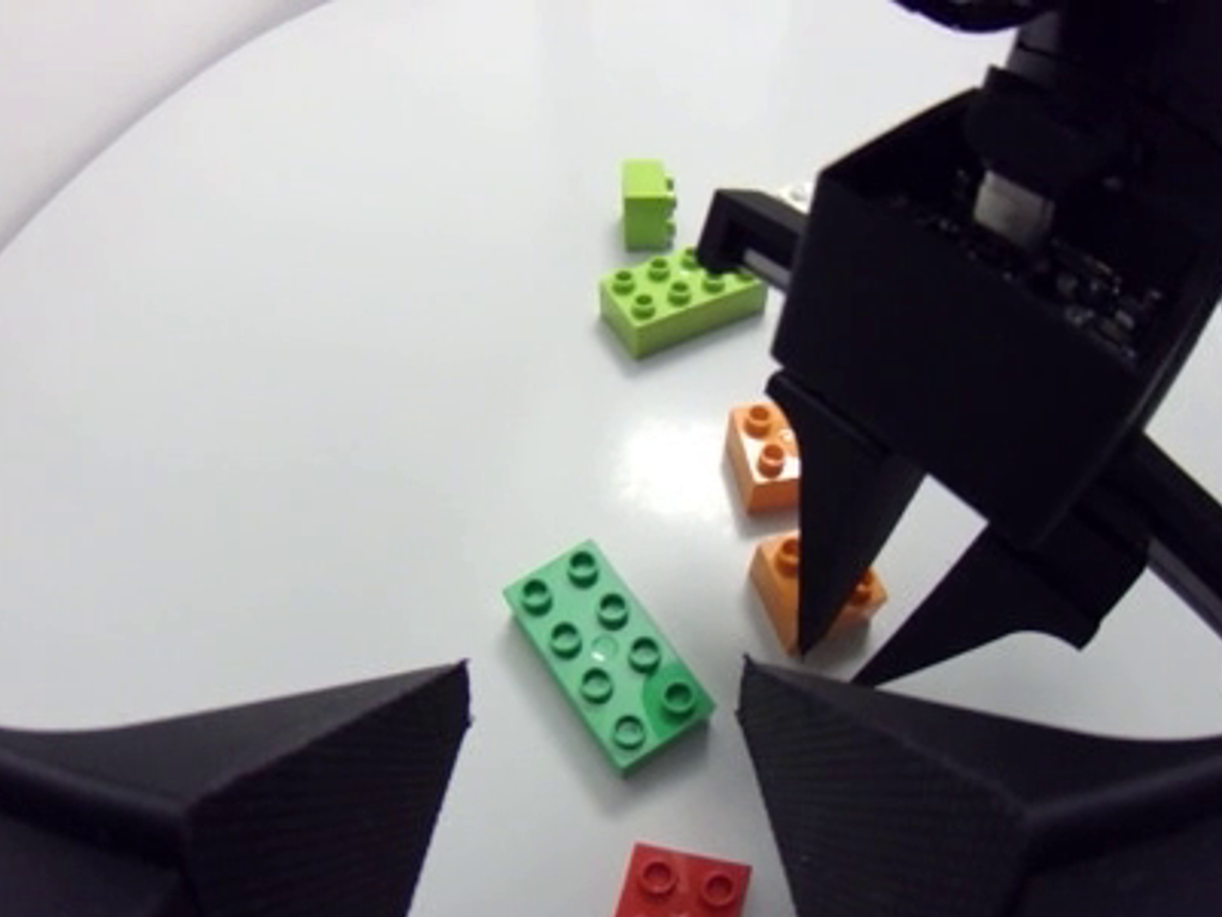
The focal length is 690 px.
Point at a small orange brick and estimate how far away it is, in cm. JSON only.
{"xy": [763, 452], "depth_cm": 21.7}
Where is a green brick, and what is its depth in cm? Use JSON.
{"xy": [626, 683], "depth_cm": 18.4}
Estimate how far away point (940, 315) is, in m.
0.092
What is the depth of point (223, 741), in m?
0.065
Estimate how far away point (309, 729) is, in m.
0.073
